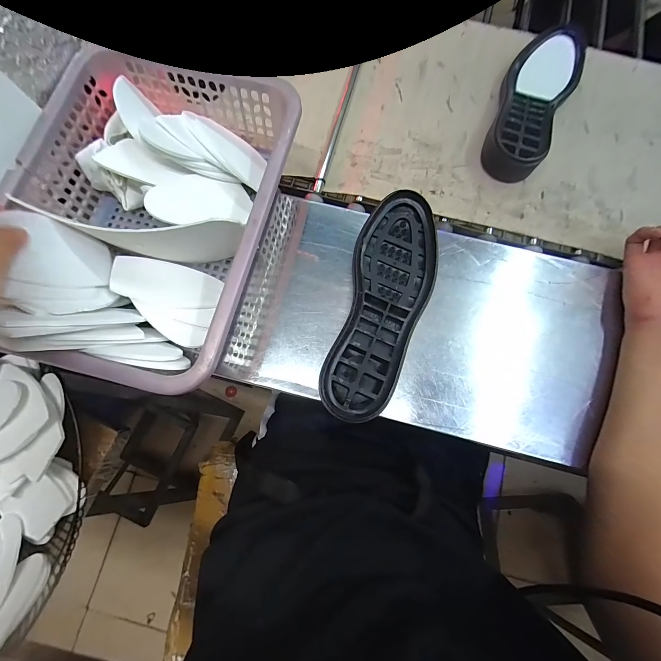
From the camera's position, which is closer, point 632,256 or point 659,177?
point 632,256

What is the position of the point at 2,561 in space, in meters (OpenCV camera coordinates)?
(-0.367, 0.258, 0.339)

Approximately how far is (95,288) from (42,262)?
0.041 meters

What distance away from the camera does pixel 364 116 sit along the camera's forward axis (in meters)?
0.430

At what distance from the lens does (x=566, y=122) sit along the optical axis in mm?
427

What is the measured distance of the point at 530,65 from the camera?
430 millimetres

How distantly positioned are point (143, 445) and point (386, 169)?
1132 mm

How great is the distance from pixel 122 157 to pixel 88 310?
0.170m

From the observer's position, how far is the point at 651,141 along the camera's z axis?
41.2 cm

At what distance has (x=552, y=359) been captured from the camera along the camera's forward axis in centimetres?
33.9

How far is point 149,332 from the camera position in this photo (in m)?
0.279

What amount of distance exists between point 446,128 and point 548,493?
98.9 cm

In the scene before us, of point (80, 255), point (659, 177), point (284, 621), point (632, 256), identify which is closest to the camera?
point (284, 621)

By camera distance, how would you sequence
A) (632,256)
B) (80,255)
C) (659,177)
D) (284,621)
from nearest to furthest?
(284,621) < (80,255) < (632,256) < (659,177)

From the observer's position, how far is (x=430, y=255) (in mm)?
334

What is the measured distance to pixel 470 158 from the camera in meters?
0.413

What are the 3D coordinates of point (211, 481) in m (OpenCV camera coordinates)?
(-0.185, 0.235, 0.471)

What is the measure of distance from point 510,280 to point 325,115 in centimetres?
34.6

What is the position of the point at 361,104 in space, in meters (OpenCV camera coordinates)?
(0.045, -0.326, 0.436)

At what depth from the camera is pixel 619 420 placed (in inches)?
11.57

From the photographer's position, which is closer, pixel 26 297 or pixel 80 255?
pixel 26 297

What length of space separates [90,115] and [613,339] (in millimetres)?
609

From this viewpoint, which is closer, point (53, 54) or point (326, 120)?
point (53, 54)
